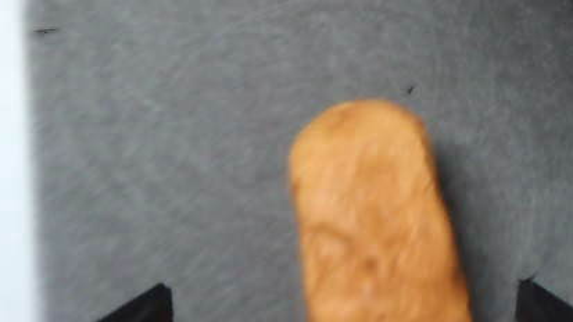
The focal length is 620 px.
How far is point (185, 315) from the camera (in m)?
0.217
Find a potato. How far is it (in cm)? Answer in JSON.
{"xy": [378, 246], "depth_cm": 18.5}
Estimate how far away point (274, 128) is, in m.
0.239
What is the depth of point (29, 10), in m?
0.247
